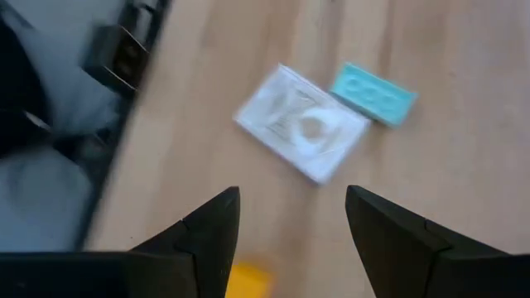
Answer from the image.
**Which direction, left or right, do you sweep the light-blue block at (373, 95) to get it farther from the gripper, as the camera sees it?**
right

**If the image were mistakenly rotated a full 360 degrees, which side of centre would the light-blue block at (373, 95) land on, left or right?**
right

